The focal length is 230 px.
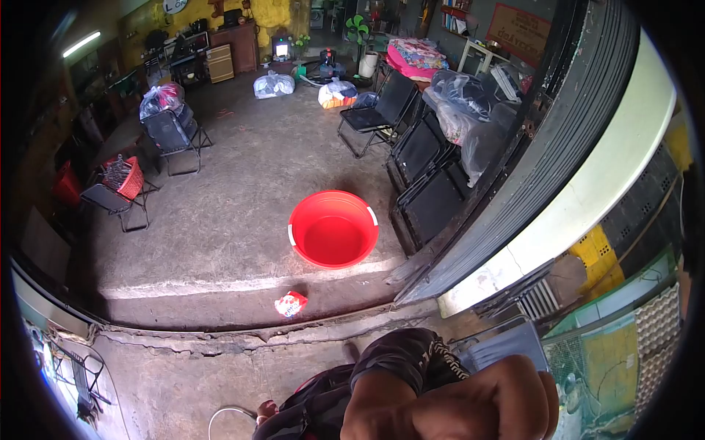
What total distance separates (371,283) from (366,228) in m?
0.39

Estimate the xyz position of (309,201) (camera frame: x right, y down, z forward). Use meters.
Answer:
(-0.285, -0.126, 1.387)

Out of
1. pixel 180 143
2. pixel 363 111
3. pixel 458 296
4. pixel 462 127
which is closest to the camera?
pixel 462 127

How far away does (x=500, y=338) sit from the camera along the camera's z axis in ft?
2.85

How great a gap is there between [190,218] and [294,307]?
107.4 cm

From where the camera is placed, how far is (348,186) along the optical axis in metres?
1.70

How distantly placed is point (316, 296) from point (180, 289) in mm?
991

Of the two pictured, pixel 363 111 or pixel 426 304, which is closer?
pixel 426 304

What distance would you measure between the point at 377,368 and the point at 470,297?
3.722ft

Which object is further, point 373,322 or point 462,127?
point 373,322

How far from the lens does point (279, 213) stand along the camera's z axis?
59.15 inches

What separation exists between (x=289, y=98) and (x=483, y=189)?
2.60 m

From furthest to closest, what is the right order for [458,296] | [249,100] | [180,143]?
[249,100] → [180,143] → [458,296]

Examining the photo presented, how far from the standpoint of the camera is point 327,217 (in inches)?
54.90

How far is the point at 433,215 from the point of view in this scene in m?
1.29

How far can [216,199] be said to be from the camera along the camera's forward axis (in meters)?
1.52

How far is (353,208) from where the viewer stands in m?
1.38

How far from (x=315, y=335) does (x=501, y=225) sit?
1174 millimetres

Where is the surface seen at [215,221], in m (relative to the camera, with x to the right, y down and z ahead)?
(-1.019, 0.000, 1.418)

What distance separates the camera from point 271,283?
1.33 meters

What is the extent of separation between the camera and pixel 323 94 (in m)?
2.17

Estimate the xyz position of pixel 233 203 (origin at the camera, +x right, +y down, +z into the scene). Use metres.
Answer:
(-0.910, -0.137, 1.517)
